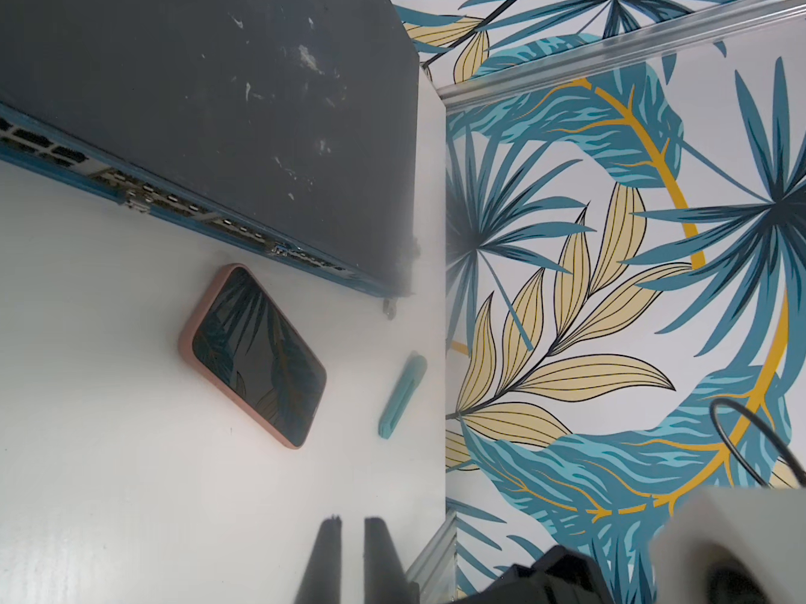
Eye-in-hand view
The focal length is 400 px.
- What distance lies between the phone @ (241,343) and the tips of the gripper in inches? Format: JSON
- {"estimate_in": 8.0}
